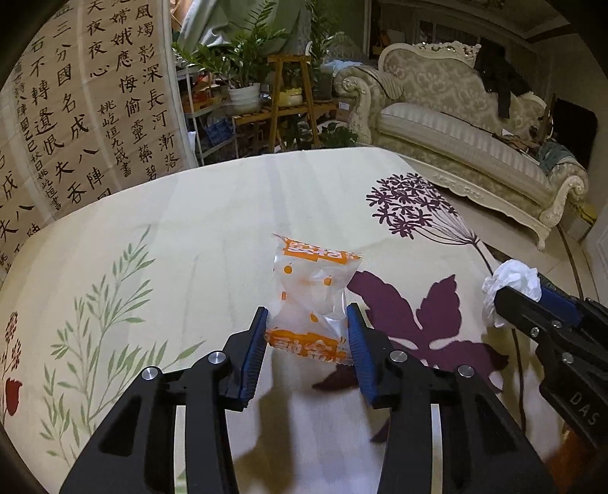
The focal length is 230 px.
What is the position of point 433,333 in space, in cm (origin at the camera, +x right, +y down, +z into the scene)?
(8.3, 5.1, 13.1)

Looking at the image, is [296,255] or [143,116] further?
[143,116]

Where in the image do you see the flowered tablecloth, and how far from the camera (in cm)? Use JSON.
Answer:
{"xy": [213, 212], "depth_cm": 21.3}

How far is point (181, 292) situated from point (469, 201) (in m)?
1.724

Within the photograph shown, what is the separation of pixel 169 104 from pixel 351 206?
874 mm

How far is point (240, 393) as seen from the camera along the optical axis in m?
0.064

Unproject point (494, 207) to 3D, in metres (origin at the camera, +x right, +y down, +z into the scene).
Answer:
(1.222, -0.311, 1.133)

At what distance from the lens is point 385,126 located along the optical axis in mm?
1224

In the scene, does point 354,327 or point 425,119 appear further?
point 425,119

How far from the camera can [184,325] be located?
0.136 metres

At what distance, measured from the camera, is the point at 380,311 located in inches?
5.70

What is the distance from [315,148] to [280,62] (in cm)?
53.8

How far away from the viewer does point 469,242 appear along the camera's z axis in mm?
183

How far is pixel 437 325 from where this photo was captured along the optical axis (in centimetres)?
13.4

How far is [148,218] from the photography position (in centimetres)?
21.3

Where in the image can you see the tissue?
(514, 273)

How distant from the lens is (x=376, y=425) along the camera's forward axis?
97 mm

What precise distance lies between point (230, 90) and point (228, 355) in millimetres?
1133

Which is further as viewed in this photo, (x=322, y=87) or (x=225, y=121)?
(x=225, y=121)
